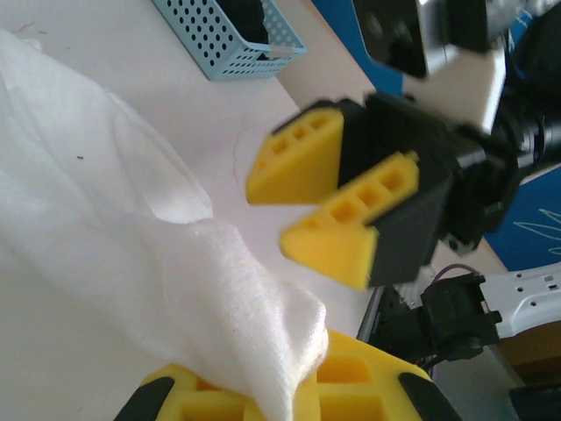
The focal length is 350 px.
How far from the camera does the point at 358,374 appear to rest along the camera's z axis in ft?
0.233

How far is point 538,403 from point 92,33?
93.5 cm

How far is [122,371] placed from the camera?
23.6 cm

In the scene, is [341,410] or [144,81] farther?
[144,81]

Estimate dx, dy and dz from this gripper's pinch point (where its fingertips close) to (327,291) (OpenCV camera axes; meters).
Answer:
(0.059, 0.071, 0.354)

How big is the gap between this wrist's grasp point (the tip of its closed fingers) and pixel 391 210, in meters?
0.064

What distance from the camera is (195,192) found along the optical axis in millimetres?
365

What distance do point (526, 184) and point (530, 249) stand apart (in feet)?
0.425

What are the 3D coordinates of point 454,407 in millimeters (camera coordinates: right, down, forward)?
(269, 306, 530)

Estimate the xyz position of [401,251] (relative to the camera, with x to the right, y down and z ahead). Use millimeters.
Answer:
(49, 17, 139)

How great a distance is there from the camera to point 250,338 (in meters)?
0.065

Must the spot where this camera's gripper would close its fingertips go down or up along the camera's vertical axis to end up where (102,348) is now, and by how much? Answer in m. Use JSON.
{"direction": "down", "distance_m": 0.060}

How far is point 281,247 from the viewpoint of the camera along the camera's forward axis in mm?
141

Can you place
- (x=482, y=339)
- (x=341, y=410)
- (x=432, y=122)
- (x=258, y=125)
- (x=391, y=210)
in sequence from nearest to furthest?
(x=341, y=410) → (x=391, y=210) → (x=432, y=122) → (x=482, y=339) → (x=258, y=125)

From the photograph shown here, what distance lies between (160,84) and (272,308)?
1.357 feet

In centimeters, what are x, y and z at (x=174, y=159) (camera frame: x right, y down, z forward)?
(-11.4, -5.5, 37.1)

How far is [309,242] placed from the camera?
0.445 ft

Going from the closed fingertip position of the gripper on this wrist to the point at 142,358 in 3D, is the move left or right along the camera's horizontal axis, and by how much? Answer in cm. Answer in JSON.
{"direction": "left", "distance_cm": 10.3}

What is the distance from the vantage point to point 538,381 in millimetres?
943

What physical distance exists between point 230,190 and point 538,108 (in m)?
0.304

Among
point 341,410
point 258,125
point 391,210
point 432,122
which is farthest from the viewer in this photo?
point 258,125

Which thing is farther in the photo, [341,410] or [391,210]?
[391,210]

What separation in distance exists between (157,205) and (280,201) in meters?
0.172

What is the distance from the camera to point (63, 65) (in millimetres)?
308

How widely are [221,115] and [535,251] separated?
62.3 centimetres

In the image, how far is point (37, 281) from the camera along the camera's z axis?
228 millimetres

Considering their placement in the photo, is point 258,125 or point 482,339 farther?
point 258,125
